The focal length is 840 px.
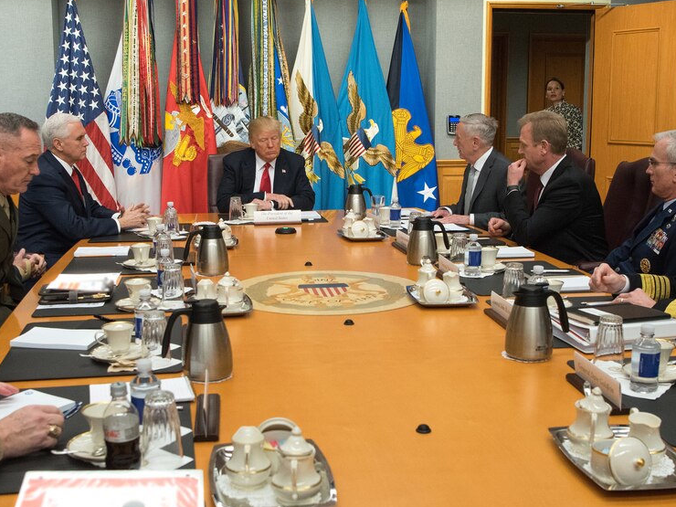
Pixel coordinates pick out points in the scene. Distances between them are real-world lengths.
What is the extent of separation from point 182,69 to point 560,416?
209 inches

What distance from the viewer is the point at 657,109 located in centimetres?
684

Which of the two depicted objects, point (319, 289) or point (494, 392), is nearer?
point (494, 392)

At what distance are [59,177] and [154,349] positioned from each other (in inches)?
92.6

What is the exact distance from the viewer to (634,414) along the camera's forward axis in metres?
1.55

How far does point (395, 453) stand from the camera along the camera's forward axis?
1609mm

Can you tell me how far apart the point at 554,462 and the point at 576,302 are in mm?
1318

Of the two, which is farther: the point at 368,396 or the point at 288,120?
the point at 288,120

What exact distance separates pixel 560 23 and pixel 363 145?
4721 mm

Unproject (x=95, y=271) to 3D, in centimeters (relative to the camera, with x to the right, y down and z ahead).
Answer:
(-99, 7, 341)

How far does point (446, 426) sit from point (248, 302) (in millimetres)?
1154

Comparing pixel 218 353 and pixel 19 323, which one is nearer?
pixel 218 353

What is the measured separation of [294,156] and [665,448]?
4.31 meters

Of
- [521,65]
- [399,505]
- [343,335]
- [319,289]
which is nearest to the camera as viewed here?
[399,505]

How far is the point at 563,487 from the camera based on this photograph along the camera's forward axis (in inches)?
57.9

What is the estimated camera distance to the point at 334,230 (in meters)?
4.53

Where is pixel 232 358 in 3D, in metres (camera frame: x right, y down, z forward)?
(-0.27, 0.26, 2.11)

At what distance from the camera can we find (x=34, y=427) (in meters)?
1.56

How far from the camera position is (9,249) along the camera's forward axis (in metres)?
3.32

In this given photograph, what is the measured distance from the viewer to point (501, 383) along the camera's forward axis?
2.02 meters

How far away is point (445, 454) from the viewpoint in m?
1.61

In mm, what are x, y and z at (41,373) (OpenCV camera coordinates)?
(-740, 299, 2073)

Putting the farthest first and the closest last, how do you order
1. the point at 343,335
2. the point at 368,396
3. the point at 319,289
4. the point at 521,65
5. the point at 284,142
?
1. the point at 521,65
2. the point at 284,142
3. the point at 319,289
4. the point at 343,335
5. the point at 368,396
